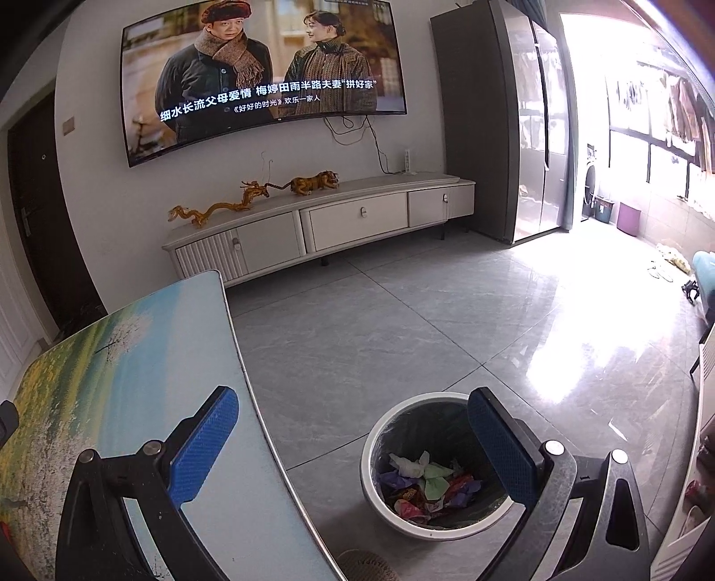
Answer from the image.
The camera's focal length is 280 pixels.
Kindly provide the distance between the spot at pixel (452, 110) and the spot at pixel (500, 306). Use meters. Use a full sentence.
The straight-line distance between the spot at pixel (452, 110) and the spot at pixel (500, 306) is 1.42 m.

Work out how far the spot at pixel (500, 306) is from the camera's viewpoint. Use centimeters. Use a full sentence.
The estimated depth of the spot at pixel (500, 306) from the camera is 105 cm.

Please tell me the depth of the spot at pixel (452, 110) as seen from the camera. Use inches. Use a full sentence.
The spot at pixel (452, 110) appears at a camera distance of 56 in.

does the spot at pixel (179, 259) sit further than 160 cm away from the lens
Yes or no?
No

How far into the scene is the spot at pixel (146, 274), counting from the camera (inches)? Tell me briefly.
The spot at pixel (146, 274) sits 46 in from the camera.

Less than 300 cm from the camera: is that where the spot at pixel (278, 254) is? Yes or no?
Yes

